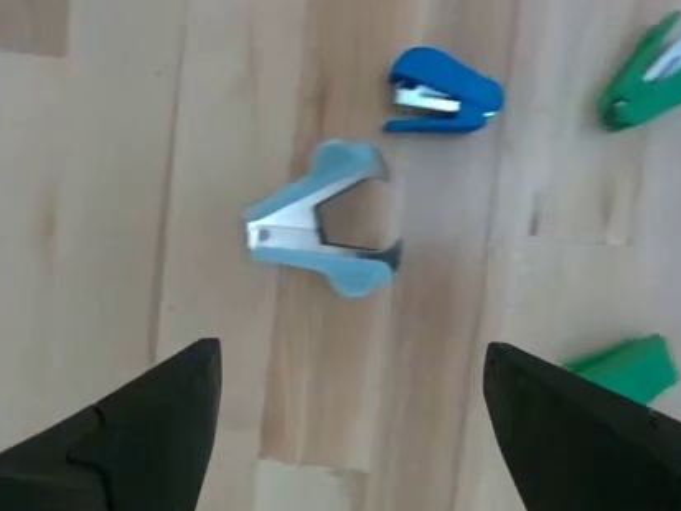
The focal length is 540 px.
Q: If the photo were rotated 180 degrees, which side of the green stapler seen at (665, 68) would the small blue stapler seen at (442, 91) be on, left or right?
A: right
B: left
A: A
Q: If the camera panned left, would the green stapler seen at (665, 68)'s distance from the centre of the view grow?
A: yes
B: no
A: A
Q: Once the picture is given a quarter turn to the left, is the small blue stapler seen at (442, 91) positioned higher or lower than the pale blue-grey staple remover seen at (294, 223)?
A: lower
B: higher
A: B
